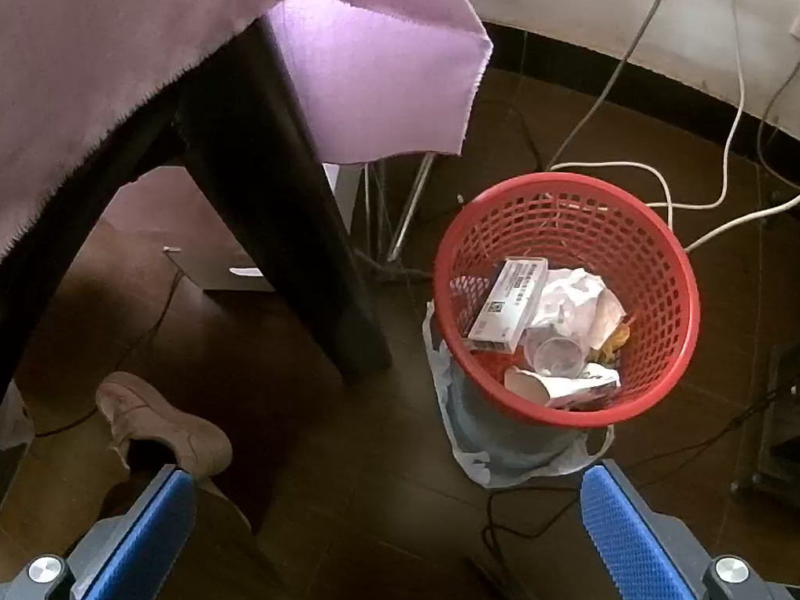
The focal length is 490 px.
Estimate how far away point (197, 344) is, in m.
0.816
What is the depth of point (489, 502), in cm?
67.6
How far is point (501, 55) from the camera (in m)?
0.922
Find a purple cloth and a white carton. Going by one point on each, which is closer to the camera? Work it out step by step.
Purple cloth: at (35, 89), depth ≈ 9.6 cm
White carton: at (510, 301), depth ≈ 39.1 cm
Comparison: 9.6 < 39.1
Answer: purple cloth
